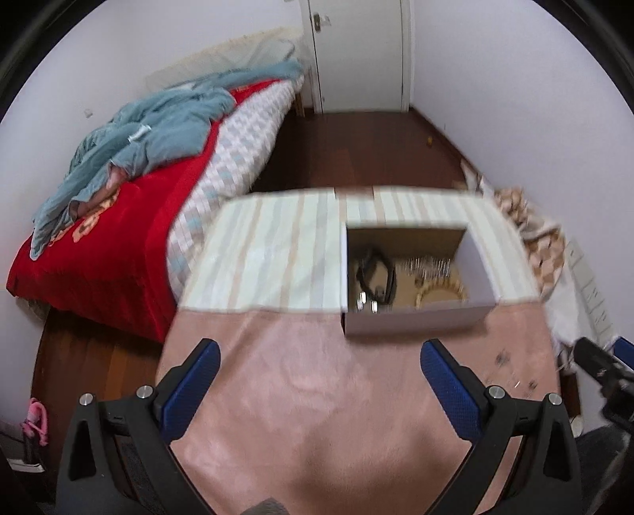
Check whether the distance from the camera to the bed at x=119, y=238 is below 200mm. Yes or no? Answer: No
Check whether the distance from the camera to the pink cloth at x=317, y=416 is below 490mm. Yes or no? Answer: Yes
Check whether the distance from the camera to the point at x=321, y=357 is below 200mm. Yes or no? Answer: No
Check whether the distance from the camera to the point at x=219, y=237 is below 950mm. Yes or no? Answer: Yes
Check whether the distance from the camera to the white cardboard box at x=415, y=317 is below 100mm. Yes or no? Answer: No
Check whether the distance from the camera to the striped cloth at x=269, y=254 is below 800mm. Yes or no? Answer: Yes
